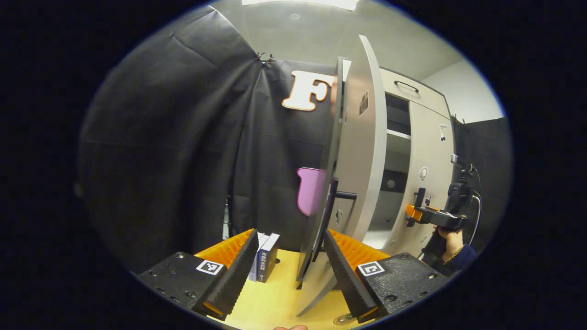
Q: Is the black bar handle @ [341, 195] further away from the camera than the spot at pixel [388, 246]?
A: no
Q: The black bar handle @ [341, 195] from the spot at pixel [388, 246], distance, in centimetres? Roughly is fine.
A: 44 centimetres
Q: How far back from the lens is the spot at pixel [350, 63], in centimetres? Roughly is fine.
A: 38 centimetres
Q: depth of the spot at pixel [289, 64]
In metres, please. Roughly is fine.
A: 0.72 metres
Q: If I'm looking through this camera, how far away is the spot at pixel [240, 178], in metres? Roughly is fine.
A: 0.76 metres
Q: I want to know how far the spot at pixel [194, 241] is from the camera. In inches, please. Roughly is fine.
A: 20 inches
